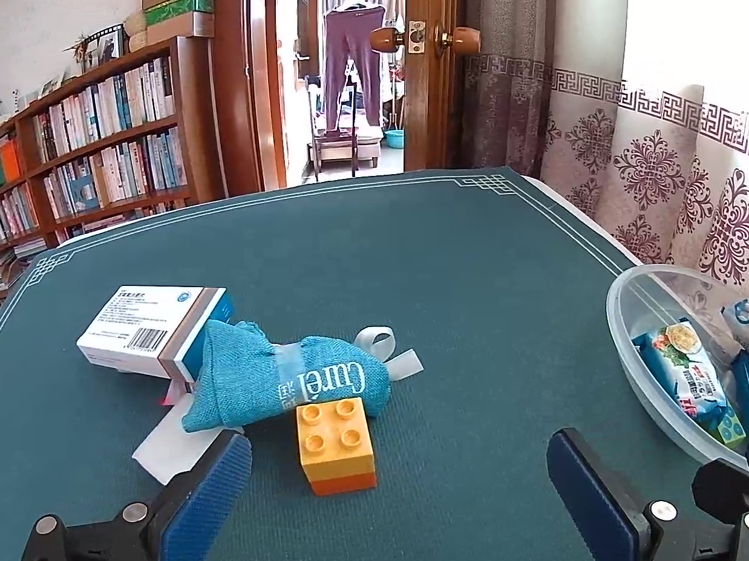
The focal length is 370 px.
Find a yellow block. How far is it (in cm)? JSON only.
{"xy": [334, 445], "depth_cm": 15.4}
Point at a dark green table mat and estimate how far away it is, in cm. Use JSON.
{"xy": [428, 275], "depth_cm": 31.6}
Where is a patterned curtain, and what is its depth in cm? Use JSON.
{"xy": [700, 190], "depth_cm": 36.2}
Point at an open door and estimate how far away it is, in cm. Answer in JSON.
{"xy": [435, 34], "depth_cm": 46.1}
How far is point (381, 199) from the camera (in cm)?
43.3
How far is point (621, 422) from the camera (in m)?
0.202
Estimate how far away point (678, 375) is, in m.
0.192
